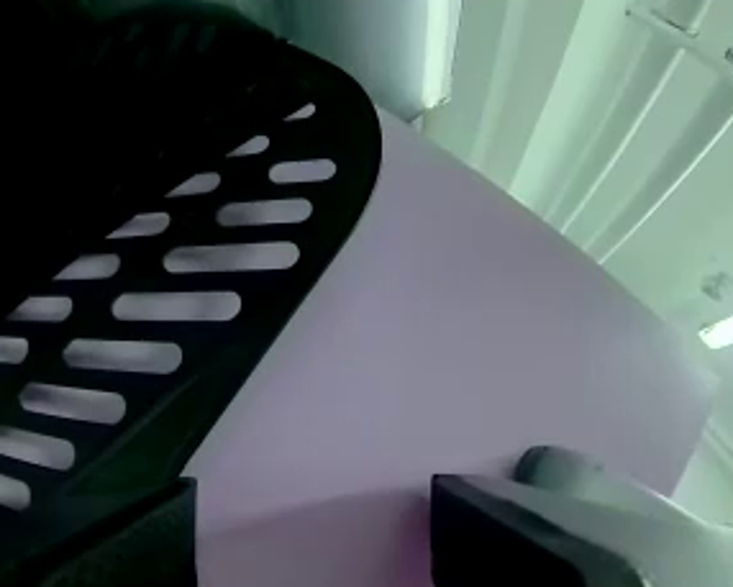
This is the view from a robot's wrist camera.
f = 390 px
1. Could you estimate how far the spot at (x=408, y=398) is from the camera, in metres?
Close to 0.121 m.
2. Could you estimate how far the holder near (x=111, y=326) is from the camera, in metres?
Close to 0.110 m.
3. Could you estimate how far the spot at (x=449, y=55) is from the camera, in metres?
Close to 0.277 m.
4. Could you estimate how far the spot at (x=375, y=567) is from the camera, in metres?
Close to 0.097 m.
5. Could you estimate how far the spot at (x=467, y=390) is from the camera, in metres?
Close to 0.124 m.
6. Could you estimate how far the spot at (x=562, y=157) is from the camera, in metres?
Close to 1.293 m.
